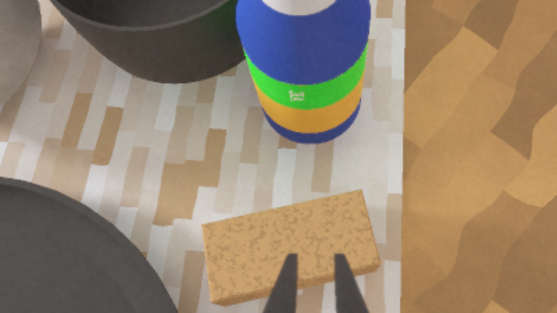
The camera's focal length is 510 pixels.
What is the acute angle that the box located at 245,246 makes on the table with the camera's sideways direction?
~11°
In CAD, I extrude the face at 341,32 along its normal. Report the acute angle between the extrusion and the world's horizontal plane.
~29°
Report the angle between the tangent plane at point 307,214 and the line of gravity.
~90°
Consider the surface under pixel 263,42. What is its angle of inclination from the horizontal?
~61°
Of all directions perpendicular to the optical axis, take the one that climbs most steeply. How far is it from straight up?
~71°
